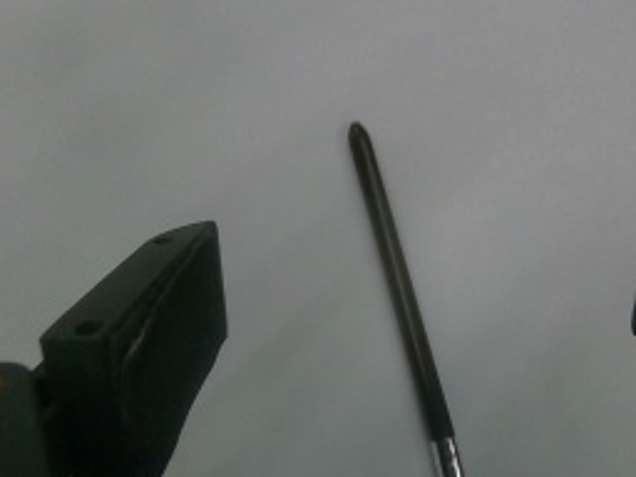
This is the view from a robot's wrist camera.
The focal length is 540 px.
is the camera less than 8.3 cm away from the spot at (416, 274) no
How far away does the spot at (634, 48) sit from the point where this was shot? 20.7 cm
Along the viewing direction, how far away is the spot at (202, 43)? 19.3 cm
